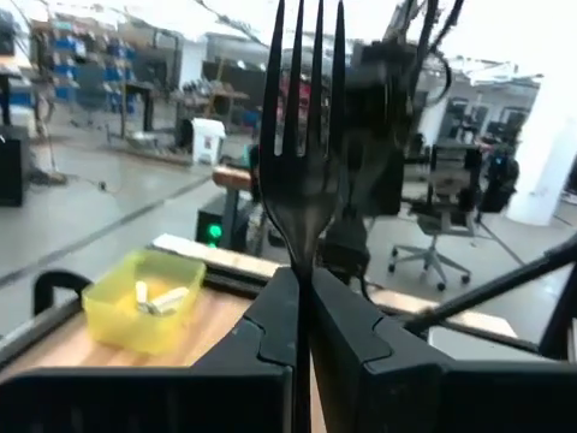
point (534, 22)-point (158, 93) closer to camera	point (534, 22)
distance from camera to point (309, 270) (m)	0.10
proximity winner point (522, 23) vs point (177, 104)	point (522, 23)
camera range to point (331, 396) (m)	0.08
